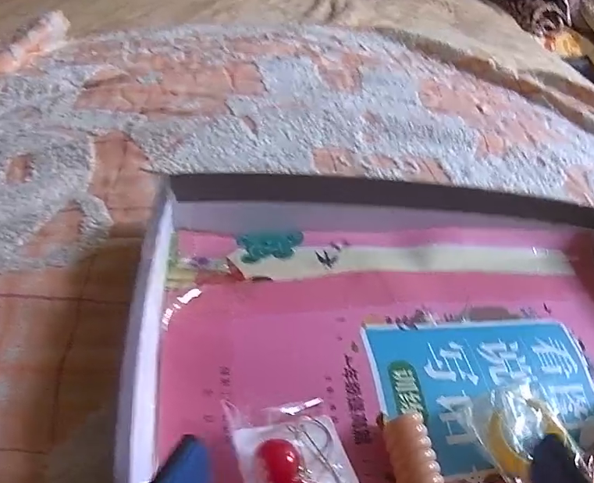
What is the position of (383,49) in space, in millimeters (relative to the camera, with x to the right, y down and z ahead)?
(107, -261, 607)

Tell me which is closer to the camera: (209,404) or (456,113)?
(209,404)

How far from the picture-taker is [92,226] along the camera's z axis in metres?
0.26

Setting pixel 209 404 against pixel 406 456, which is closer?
pixel 406 456

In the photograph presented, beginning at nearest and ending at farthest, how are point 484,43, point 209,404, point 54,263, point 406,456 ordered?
point 406,456, point 209,404, point 54,263, point 484,43

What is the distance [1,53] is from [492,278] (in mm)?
570

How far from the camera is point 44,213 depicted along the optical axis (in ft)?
0.88

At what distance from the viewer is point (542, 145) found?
1.449 feet

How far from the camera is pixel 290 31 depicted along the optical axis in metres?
0.60

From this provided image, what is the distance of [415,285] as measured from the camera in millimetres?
251

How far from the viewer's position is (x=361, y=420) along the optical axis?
183 mm

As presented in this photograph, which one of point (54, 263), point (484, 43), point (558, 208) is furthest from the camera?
point (484, 43)

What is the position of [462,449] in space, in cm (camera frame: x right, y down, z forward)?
(6.6, 8.3, 17.3)

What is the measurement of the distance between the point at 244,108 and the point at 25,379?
0.29 m

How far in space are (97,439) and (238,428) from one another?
0.189 ft

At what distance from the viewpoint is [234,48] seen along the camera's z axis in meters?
0.53

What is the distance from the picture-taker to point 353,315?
0.23 m

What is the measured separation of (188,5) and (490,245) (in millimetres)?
680

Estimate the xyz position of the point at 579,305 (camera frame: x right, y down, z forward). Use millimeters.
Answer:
(172, 34, 256)

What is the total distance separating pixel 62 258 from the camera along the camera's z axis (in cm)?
23.9

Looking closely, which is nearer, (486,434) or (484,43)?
(486,434)

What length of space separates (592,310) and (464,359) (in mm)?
113

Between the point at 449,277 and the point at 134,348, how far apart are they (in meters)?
0.17
